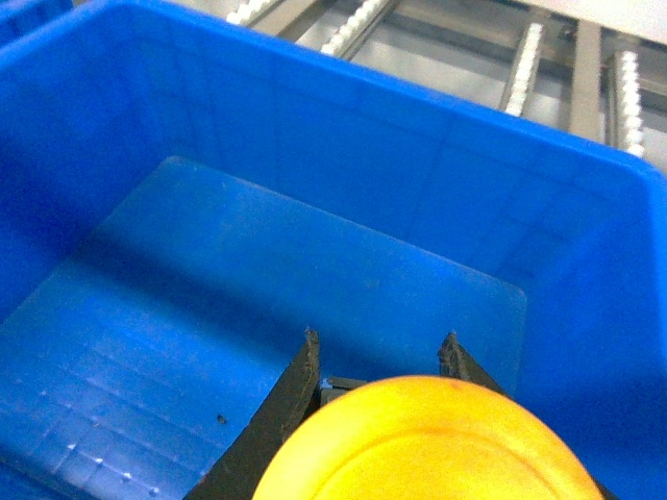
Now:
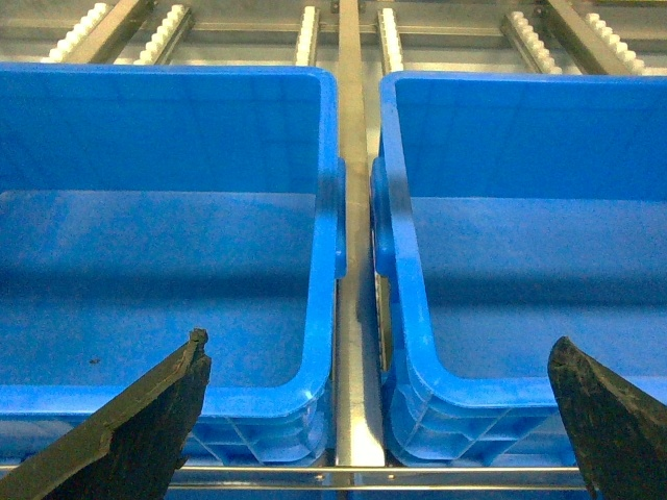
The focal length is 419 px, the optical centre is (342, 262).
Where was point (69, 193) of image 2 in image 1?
[236, 180]
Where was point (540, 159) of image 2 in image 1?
out of view
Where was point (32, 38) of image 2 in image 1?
out of view
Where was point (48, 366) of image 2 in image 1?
[166, 407]
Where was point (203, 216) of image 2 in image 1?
[381, 267]
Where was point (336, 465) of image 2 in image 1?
out of view
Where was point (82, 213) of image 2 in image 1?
[245, 211]
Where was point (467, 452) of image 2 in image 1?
out of view
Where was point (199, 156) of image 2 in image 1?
[409, 200]
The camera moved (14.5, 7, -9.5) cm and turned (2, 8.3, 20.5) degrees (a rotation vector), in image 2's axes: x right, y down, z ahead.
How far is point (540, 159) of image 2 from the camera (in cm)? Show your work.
Same point in image 1: out of view, so can't triangulate
Depth by eye ≈ 46.7 cm
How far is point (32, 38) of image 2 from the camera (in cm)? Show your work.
Same point in image 1: out of view, so can't triangulate
Depth by eye ≈ 93.6 cm
